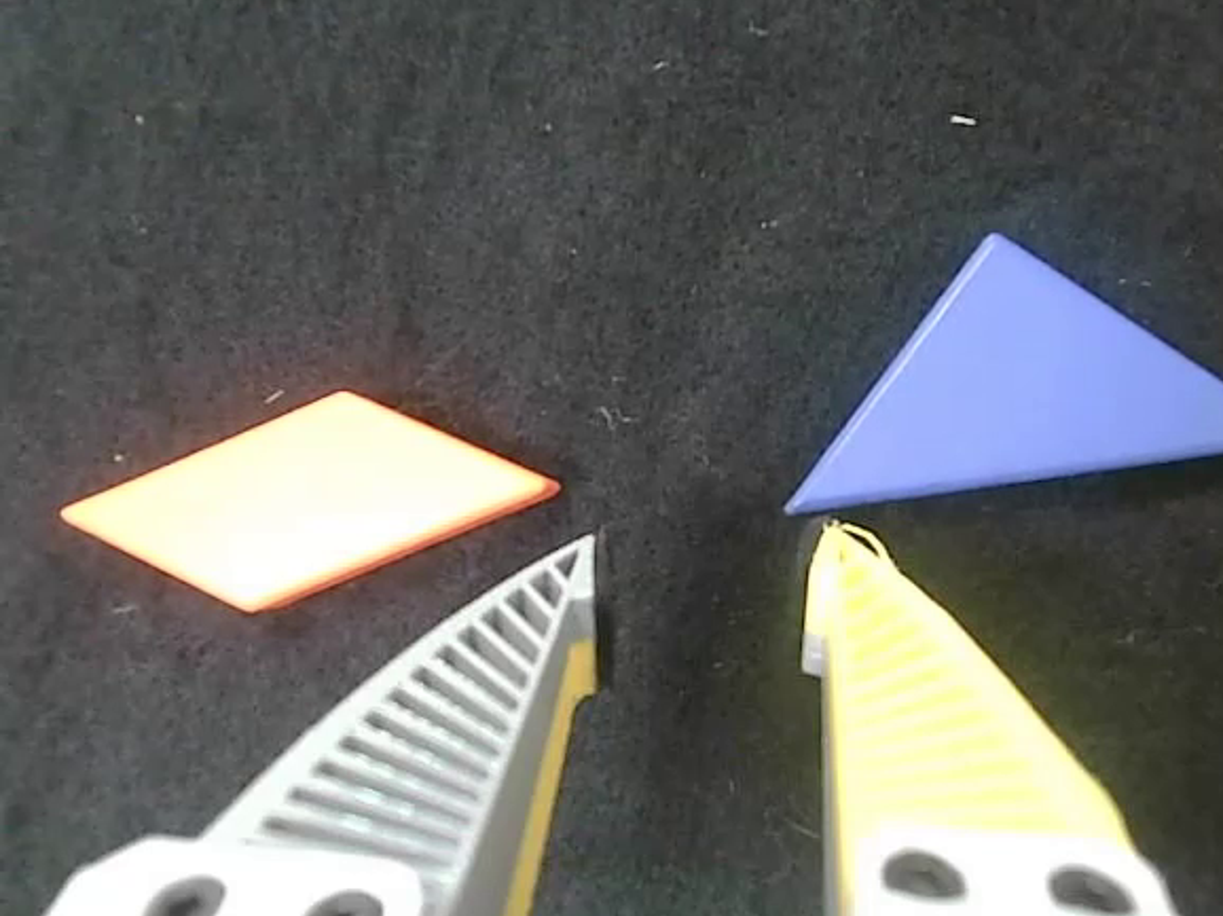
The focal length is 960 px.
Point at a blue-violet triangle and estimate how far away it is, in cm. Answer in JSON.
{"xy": [1037, 392], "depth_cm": 12.9}
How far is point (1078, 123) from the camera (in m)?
0.142
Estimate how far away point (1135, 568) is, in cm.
13.5
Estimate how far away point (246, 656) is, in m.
0.158
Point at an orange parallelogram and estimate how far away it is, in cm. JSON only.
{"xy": [307, 498], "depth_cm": 15.1}
